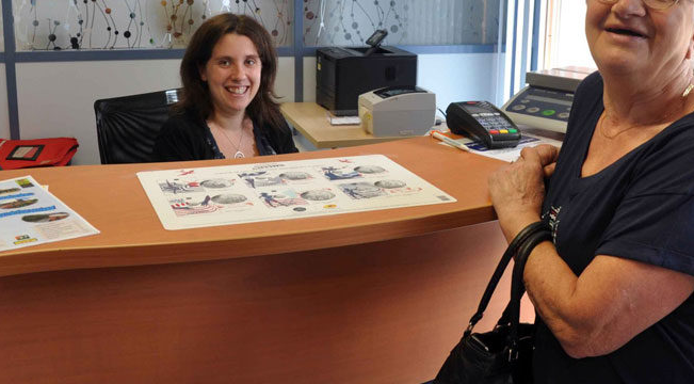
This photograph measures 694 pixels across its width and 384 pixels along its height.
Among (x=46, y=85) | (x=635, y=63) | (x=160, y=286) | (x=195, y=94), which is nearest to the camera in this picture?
(x=635, y=63)

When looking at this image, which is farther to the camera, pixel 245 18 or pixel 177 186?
pixel 245 18

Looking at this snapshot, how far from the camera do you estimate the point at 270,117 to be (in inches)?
113

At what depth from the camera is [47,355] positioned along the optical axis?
155 cm

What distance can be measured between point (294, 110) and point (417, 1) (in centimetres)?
109

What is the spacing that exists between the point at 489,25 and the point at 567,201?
12.9ft

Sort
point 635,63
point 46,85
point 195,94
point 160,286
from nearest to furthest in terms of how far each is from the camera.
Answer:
1. point 635,63
2. point 160,286
3. point 195,94
4. point 46,85

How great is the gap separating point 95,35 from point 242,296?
10.6ft

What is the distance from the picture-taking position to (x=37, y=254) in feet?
4.46

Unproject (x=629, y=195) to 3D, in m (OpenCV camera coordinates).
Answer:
(0.41, 0.01, 1.19)

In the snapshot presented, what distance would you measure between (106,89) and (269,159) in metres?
2.81

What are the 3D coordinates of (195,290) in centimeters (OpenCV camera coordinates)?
(-28, 18, 160)

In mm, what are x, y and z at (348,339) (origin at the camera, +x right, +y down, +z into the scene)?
(3, 311, 1784)

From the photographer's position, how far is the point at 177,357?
164cm

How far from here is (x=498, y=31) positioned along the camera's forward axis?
5.02 m

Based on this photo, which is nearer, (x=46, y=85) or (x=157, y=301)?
(x=157, y=301)

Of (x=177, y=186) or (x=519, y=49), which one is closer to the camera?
(x=177, y=186)

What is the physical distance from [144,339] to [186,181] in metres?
0.35

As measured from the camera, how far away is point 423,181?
180 centimetres

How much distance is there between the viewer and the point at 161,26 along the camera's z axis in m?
4.57

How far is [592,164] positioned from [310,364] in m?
0.74

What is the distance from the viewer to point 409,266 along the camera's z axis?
5.88 feet

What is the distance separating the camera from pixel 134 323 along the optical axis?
1583 mm
